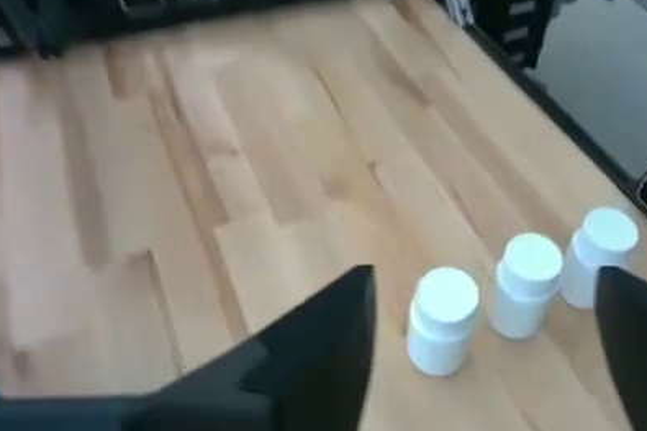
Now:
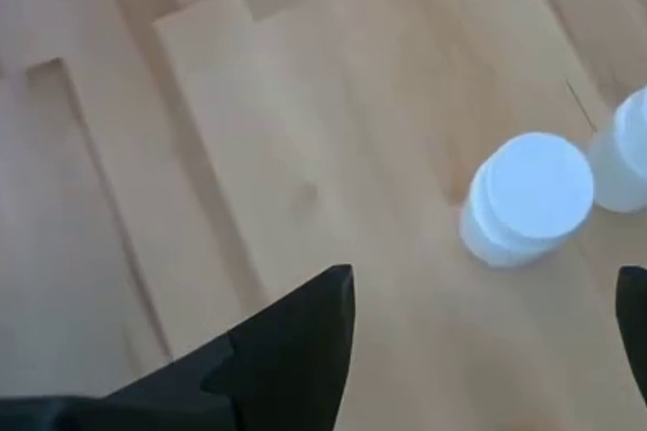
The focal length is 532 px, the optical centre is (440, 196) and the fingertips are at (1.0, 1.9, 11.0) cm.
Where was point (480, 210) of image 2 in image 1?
[416, 317]
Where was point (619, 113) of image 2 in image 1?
[499, 265]
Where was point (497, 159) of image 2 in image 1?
[423, 282]
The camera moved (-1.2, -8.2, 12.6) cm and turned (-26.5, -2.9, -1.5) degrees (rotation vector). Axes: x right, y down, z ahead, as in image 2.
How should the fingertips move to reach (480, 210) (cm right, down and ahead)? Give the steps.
In image 1: (416, 317)
Lens distortion: small
Corrected for the turn = (416, 317) rotated by (26.5, 2.9, 1.5) degrees = (444, 66)
Parallax in y = 66 − 210 = -144 px
Pixels from centre = 66 − 196 = -130 px
Depth = (focal length × move down − pixels from centre × move ahead) ÷ parallax = (532 × (-8.2) − (-130) × 12.6) ÷ (-144) = (-4362.4 − (-1638)) ÷ (-144) = -2724.4 ÷ (-144) = 18.9 cm
Right of the camera = (x − centre x) × depth ÷ focal length = (480 − 440) × 18.9 ÷ 532 = 1.4 cm
Down from the camera = (y − centre y) × depth ÷ focal length = (210 − 196) × 18.9 ÷ 532 = 0.5 cm
From the fingertips = (right, down, depth) − fingertips = (1.4, 0.5, 18.9) − (1.0, 1.9, 11.0) = (0.4, -1.4, 7.9) cm
Would closing now pinch that exact spot? no
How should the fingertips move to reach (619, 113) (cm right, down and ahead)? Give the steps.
In image 1: (499, 265)
Lens distortion: small
Corrected for the turn = (499, 265) rotated by (26.5, 2.9, 1.5) degrees = (532, 13)
Parallax in y = 13 − 113 = -100 px
Pixels from centre = 13 − 196 = -183 px
Depth = (focal length × move down − pixels from centre × move ahead) ÷ parallax = (532 × (-8.2) − (-183) × 12.6) ÷ (-100) = (-4362.4 − (-2305.8)) ÷ (-100) = -2056.6 ÷ (-100) = 20.6 cm
Right of the camera = (x − centre x) × depth ÷ focal length = (619 − 440) × 20.6 ÷ 532 = 6.9 cm
Down from the camera = (y − centre y) × depth ÷ focal length = (113 − 196) × 20.6 ÷ 532 = -3.2 cm
From the fingertips = (right, down, depth) − fingertips = (6.9, -3.2, 20.6) − (1.0, 1.9, 11.0) = (5.9, -5.1, 9.6) cm
Would closing now pinch that exact spot? no
